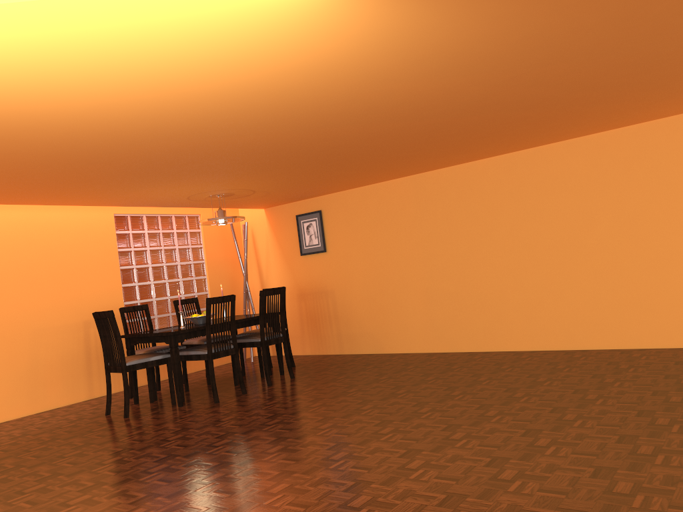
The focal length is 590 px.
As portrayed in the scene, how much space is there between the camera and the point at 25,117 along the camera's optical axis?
8.53 feet

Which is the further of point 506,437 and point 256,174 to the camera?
point 256,174

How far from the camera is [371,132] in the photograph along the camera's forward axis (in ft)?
12.1

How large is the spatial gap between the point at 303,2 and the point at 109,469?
2.52m

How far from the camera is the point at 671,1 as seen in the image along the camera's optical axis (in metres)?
2.19

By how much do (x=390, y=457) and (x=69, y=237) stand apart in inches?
157

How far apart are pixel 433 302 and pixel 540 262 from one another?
1.10 metres

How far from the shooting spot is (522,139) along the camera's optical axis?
453 cm

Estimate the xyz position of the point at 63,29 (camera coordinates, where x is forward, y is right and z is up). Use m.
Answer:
(1.81, -0.85, 0.70)

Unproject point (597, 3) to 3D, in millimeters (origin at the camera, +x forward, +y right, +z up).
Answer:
(2126, 922, 907)

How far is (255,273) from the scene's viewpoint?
7.03 metres

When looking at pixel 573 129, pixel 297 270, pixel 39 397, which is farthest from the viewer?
pixel 297 270

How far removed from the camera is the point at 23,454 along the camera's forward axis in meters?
3.63

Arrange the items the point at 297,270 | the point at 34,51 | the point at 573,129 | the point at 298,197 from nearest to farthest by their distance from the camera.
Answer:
the point at 34,51 → the point at 573,129 → the point at 298,197 → the point at 297,270

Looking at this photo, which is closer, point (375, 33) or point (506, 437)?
point (375, 33)

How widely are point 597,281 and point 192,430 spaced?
129 inches

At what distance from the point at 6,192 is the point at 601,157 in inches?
175

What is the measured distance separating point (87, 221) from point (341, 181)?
7.95 ft

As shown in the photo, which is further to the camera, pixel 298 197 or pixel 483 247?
pixel 298 197

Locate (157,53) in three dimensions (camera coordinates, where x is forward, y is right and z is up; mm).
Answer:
(2087, -648, 714)

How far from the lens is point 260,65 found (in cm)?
232

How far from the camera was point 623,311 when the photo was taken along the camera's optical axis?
463 centimetres

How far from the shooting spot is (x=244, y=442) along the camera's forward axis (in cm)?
328
